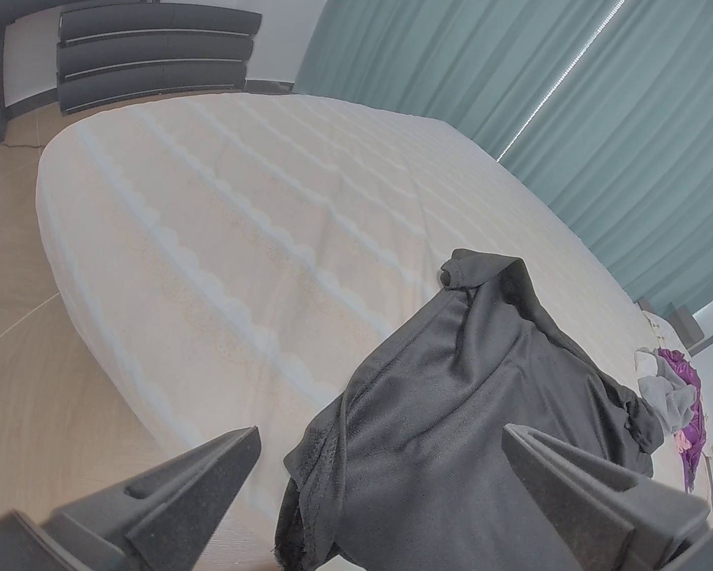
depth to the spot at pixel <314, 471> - 117 mm.
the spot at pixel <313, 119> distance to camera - 441 mm.
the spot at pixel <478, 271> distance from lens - 269 mm.
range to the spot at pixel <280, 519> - 106 mm.
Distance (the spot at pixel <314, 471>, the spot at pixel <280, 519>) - 34 mm.
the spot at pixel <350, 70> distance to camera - 1592 mm.
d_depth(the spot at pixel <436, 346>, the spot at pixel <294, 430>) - 69 mm.
